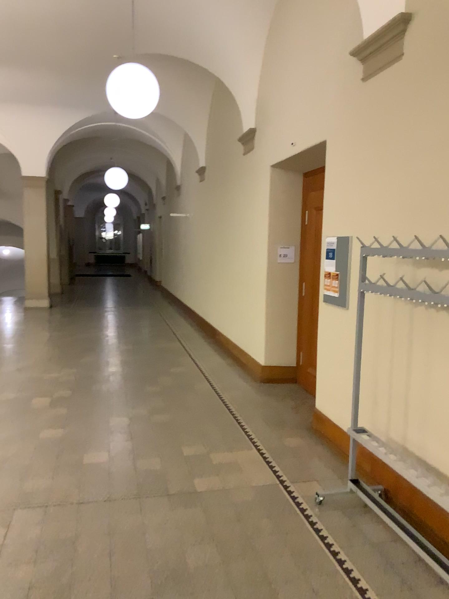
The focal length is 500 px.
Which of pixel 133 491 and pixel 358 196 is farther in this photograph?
pixel 358 196

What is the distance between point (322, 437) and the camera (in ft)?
14.4

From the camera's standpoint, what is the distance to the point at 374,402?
373 centimetres

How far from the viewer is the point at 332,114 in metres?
4.34

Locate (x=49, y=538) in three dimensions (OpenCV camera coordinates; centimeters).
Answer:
(-101, 142, 288)

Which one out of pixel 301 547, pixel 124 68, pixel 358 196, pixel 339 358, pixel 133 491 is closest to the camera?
pixel 301 547

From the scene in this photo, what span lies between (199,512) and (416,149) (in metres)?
2.72

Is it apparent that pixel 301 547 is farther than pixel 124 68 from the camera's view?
No

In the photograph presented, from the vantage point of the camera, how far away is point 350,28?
3.98 m

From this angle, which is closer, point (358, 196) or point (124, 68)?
point (358, 196)

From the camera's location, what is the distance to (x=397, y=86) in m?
3.35

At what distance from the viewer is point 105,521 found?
3062mm

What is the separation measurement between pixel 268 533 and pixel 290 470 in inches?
33.8

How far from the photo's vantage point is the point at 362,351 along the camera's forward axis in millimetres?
3830

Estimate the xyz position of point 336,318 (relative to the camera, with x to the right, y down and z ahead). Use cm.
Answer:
(98, 22, 430)

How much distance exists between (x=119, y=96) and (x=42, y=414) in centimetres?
312

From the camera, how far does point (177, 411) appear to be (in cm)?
497

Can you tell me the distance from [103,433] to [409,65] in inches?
148

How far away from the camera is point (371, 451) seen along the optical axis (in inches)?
121

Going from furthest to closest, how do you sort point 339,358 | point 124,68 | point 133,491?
point 124,68
point 339,358
point 133,491

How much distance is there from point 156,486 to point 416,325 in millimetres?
2103

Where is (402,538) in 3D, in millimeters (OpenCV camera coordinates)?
(1068, 1465, 2963)

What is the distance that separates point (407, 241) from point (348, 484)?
180 cm
